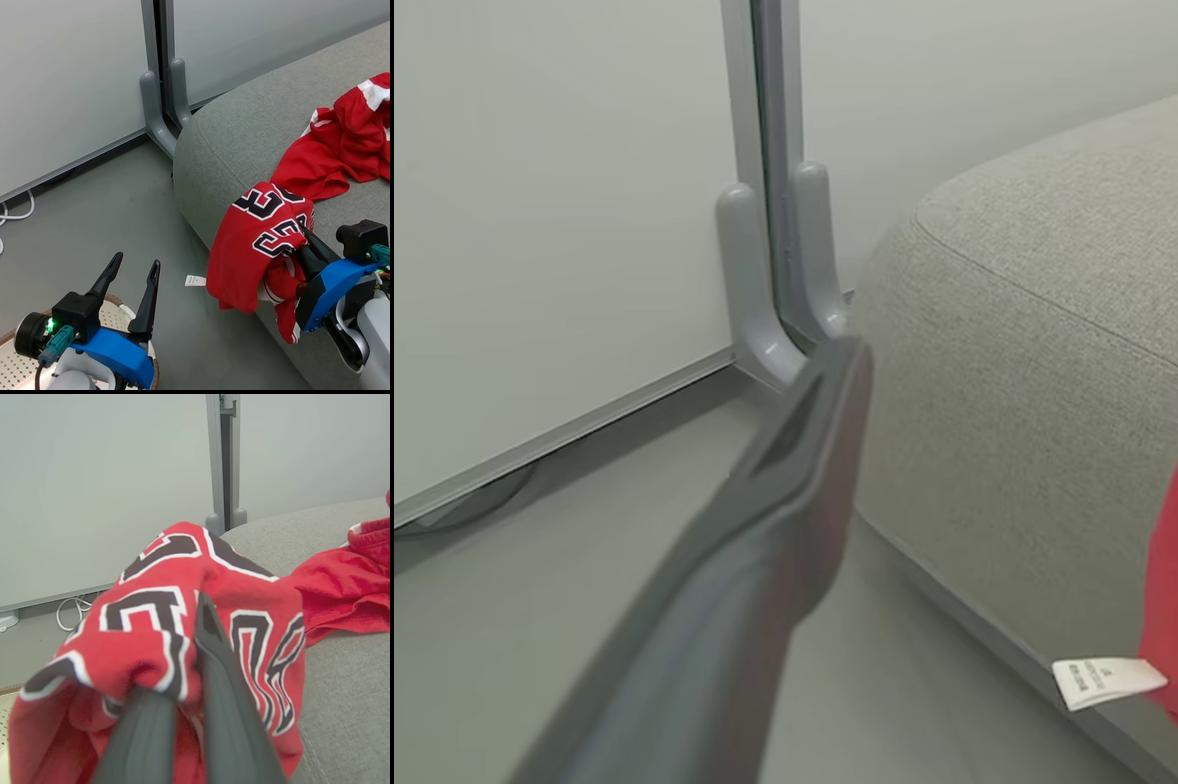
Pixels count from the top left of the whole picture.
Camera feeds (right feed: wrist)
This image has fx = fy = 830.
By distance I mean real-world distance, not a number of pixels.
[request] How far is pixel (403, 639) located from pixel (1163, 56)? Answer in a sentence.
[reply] I get 1.067 m.
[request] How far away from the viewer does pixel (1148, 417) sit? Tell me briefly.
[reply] Looks like 0.361 m.
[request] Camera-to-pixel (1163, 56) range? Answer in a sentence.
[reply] It's roughly 1.043 m from the lens.
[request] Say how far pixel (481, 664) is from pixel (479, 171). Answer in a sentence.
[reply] It comes to 0.352 m.
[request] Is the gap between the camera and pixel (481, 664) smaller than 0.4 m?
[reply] No
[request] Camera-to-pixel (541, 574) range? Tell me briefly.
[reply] Looks like 0.764 m.
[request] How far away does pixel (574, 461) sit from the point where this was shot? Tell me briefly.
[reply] Approximately 0.866 m.
